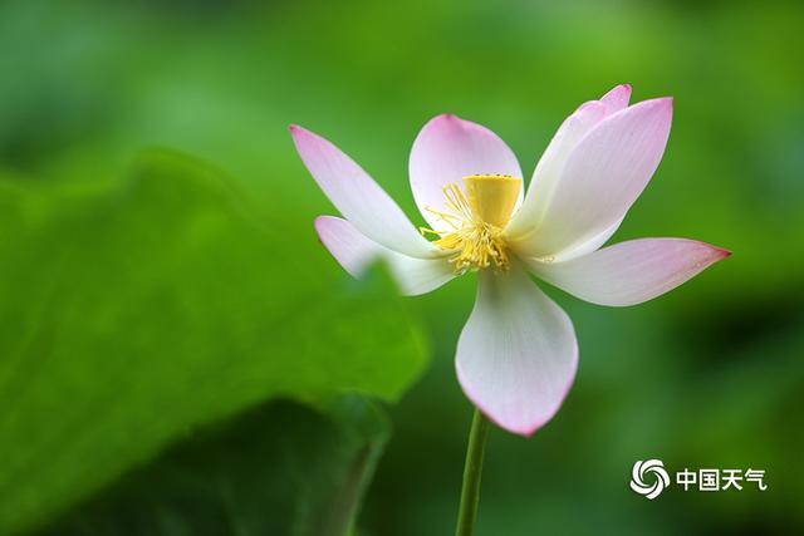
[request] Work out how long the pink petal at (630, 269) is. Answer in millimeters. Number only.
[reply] 82
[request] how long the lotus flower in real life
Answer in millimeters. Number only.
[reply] 179
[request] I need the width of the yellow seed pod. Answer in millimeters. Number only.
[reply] 28
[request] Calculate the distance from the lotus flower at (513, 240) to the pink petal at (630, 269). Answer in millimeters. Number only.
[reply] 74
